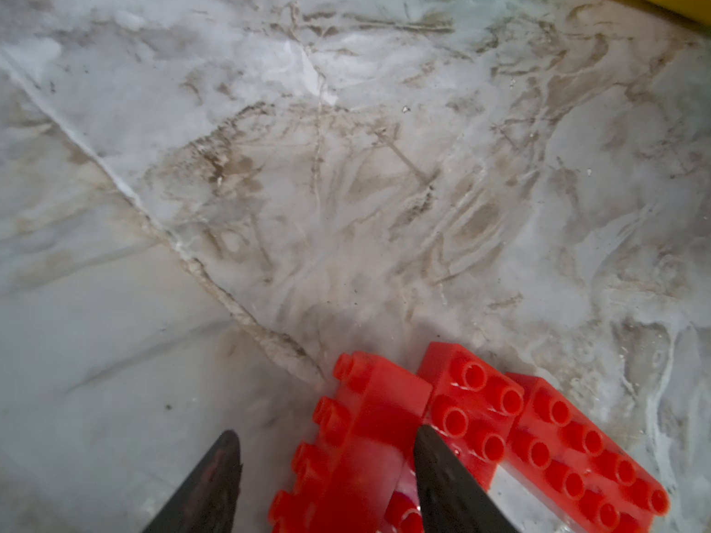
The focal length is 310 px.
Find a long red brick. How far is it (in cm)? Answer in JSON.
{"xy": [583, 454], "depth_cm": 11.4}
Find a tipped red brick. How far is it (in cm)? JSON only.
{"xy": [364, 424], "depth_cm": 9.2}
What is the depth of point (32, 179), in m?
0.112
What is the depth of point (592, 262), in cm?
15.1
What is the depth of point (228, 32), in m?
0.136
